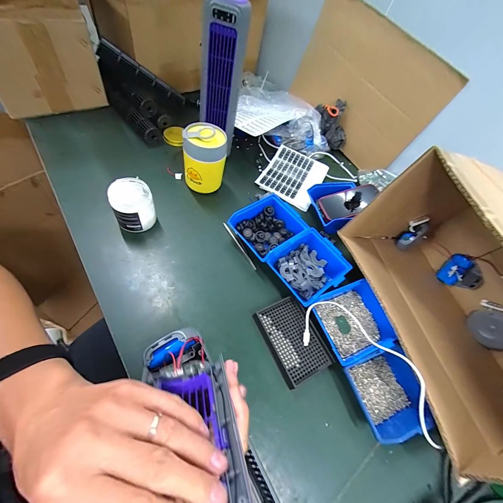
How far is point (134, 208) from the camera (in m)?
0.433
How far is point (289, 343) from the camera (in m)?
0.414
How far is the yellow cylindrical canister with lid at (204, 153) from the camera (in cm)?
55.0
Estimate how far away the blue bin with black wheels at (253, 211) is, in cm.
51.6
